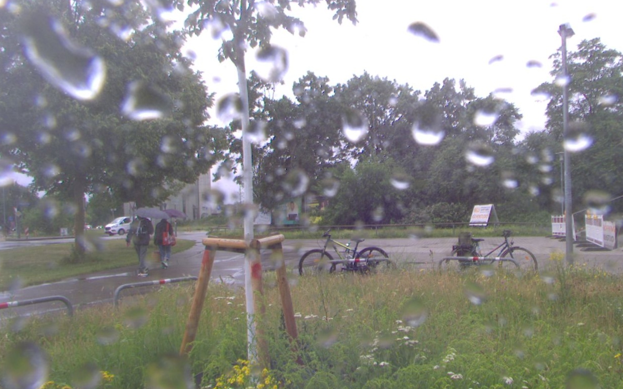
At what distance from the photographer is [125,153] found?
56.3 feet

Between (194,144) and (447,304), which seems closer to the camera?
(447,304)

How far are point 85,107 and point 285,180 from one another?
3415 cm

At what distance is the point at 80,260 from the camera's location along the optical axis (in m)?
19.0

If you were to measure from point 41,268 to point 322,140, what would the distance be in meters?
40.9

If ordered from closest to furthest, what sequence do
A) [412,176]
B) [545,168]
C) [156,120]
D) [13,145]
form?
[13,145] < [156,120] < [545,168] < [412,176]

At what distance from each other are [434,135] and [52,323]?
156ft

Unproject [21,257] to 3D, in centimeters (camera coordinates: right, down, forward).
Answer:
(-1137, 246, 2118)

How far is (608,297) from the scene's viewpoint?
17.1 ft

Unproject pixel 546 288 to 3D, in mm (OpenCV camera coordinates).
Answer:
(3063, 1172, 6019)

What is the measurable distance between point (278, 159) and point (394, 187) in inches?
505

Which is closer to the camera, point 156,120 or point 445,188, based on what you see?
point 156,120

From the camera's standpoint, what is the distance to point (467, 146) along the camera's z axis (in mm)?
43166

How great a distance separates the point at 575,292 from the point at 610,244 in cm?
1165

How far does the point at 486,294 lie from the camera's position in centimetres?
627

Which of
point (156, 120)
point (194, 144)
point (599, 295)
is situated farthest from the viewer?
point (194, 144)

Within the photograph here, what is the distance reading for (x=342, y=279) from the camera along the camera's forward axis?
909 centimetres

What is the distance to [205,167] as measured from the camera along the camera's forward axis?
102 ft

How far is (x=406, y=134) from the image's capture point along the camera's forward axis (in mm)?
54210

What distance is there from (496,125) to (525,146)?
3554mm

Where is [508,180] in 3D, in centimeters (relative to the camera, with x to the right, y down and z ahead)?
(1603, -112, 3836)

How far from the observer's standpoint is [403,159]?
157ft
